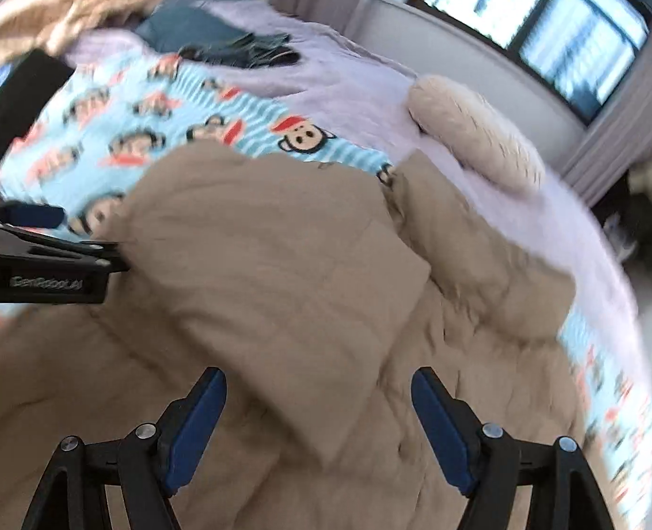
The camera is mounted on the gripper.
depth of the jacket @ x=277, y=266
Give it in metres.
about 0.155 m
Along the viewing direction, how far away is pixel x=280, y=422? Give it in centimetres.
about 13.8 cm
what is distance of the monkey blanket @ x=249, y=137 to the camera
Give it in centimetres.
about 30.9 cm
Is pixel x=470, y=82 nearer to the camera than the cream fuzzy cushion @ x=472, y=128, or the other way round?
the cream fuzzy cushion @ x=472, y=128
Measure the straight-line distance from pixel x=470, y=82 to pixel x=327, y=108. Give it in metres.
about 1.370 m
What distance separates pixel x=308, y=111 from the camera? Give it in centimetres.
about 42.2 cm
